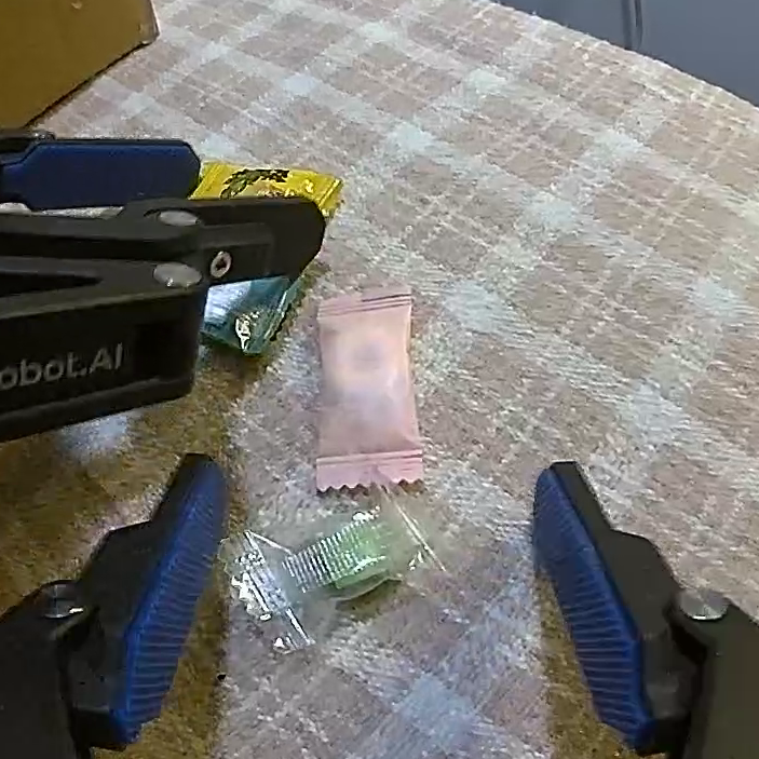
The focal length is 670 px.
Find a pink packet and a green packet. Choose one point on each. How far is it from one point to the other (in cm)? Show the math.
Pink packet: at (370, 442), depth ≈ 13.5 cm
Green packet: at (245, 315), depth ≈ 15.1 cm
Difference in the image plane ≈ 3.9 cm
Depth difference = 15.1 - 13.5 = 1.6 cm
Distance = sqrt(difference in the image plane^2 + depth difference^2) = sqrt(3.9^2 + 1.6^2) = 4.2 cm
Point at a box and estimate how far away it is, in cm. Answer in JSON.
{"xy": [65, 8], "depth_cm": 20.4}
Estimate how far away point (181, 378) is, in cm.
9.2
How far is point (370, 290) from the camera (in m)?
0.161
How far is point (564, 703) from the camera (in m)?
0.103
